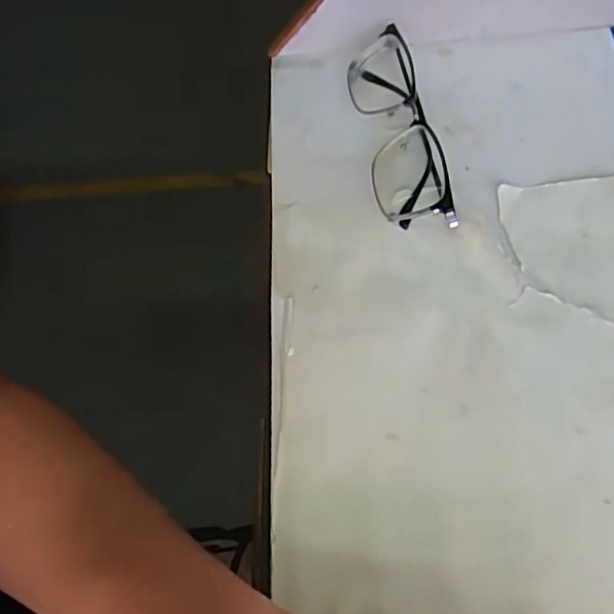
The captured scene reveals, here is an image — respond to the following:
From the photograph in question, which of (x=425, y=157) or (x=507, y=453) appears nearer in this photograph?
(x=507, y=453)

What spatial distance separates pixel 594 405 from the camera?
0.946ft

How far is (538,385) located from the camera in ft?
0.961

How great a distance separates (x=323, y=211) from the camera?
366mm

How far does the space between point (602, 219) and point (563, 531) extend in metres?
0.169

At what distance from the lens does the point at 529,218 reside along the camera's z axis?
13.78 inches

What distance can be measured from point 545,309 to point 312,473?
0.141 metres

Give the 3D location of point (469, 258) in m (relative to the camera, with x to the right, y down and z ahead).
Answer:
(0.084, -0.025, 0.331)

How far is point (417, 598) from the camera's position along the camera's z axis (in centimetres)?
25.7

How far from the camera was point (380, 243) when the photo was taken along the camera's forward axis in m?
0.346

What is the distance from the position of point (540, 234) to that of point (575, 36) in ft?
0.527

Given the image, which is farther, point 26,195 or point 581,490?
point 26,195

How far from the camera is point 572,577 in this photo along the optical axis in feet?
0.833

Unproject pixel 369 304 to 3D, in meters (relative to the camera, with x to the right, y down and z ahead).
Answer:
(0.032, -0.001, 0.326)

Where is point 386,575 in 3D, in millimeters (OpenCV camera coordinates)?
(32, 110, 263)

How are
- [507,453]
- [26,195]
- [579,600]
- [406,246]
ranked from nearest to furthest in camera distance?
[579,600] → [507,453] → [406,246] → [26,195]

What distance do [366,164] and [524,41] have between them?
5.66 inches

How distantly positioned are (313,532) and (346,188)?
0.633 feet

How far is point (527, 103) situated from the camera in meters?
0.394

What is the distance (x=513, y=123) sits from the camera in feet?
1.268

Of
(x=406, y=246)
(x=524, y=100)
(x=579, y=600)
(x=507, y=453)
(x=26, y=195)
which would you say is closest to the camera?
(x=579, y=600)

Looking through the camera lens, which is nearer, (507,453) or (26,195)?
(507,453)

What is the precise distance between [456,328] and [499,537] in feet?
0.322
